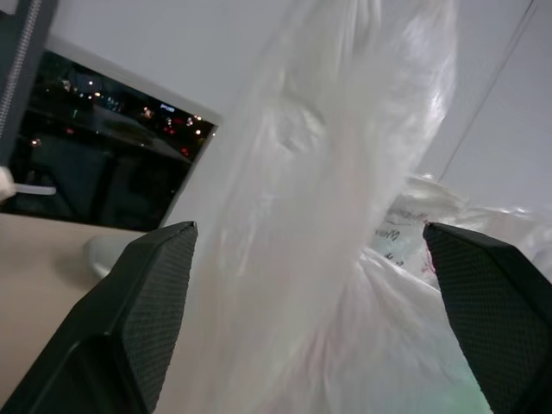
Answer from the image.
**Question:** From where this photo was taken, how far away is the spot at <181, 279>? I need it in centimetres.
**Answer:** 9.1 cm

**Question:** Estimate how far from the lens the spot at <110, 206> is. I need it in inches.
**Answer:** 34.4 in

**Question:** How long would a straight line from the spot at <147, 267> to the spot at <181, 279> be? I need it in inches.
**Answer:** 0.9 in

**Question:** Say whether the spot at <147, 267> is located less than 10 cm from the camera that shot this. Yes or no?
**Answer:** yes

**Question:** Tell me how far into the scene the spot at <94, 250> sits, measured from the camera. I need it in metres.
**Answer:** 0.482 m

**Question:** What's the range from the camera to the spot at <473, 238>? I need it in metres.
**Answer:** 0.083 m

